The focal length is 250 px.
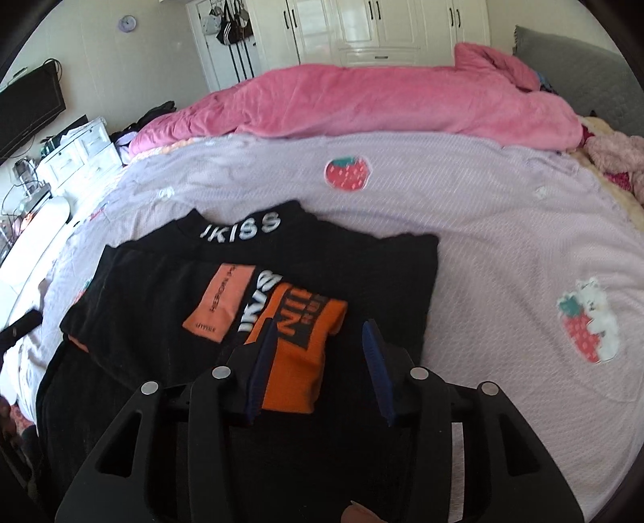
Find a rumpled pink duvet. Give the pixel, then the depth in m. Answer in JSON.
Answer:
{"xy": [382, 99], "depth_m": 0.318}

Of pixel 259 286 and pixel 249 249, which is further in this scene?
pixel 249 249

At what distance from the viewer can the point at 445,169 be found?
273 millimetres

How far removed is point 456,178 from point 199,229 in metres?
0.314

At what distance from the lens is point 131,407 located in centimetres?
5.1

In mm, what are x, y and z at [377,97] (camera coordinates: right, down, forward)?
(91, -265, 319)

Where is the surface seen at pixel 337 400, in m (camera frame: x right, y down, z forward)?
(0.010, 0.077, 0.124)

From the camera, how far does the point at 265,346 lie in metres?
0.095

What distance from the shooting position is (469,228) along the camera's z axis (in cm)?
20.2

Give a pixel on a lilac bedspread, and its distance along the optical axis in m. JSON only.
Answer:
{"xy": [503, 210], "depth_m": 0.213}

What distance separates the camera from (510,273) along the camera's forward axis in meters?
0.166

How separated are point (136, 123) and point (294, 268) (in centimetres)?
232.2

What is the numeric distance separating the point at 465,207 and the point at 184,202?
1.237 feet

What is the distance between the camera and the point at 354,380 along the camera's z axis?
130 millimetres

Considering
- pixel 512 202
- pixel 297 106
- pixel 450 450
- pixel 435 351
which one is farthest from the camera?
pixel 297 106

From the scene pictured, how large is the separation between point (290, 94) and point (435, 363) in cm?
49.5

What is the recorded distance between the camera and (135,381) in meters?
0.140

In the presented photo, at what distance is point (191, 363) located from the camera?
15.0 centimetres
